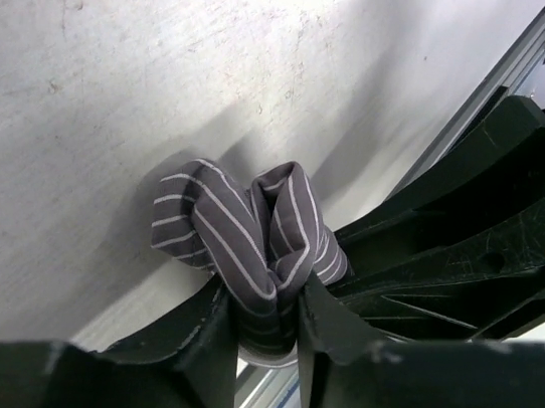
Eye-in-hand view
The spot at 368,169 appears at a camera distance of 262 mm.
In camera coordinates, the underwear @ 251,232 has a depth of 120 mm.
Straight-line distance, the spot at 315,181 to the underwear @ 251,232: 102 mm.
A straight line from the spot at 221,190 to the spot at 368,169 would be 158 mm long.
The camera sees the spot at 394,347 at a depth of 32 mm.
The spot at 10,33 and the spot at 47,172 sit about 33 mm from each other.
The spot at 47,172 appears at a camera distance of 106 mm.
